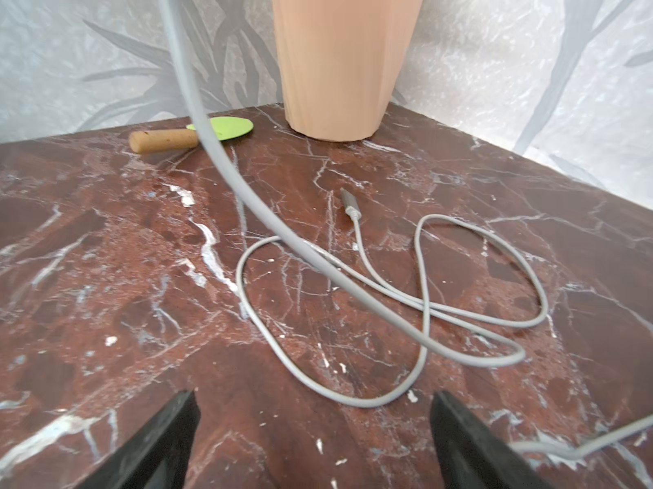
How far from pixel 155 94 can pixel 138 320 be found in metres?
0.442

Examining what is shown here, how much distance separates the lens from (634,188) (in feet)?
1.305

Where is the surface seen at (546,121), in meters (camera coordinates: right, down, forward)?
(0.335, -0.177, 0.447)

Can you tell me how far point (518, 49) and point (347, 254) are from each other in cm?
44.6

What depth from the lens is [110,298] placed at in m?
0.188

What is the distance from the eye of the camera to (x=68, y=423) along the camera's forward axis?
0.134 m

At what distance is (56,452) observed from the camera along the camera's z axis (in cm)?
12.5

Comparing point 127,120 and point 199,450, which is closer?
point 199,450

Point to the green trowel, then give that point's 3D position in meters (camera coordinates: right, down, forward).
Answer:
(225, 126), at (-0.154, -0.166, 0.409)

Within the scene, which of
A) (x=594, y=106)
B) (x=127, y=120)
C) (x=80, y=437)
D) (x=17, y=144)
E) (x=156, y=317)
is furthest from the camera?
(x=127, y=120)

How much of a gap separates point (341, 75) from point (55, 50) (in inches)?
15.85

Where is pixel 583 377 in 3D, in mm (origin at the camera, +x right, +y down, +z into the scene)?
(166, 81, 190)

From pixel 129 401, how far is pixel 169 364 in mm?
25

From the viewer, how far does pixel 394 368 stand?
0.584 feet

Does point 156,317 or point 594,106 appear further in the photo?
point 594,106

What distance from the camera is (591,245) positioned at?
0.298m

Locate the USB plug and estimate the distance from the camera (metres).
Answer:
(349, 203), 0.286 metres

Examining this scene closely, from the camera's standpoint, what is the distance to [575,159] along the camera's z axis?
433mm

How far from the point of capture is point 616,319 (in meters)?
0.230
